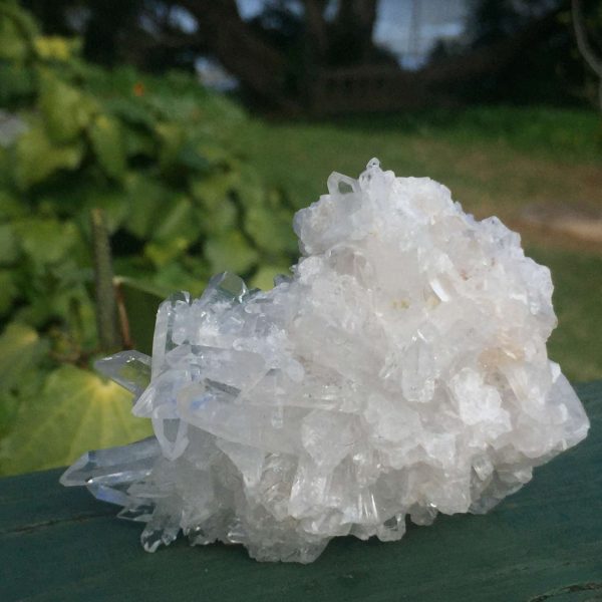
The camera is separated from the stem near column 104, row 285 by 77.8 centimeters.
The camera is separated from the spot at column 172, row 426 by 53.8 centimeters.
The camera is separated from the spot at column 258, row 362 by 52.8 centimeters.
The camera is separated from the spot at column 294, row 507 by 52.3 centimeters.
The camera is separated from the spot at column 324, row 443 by 52.4 centimeters.
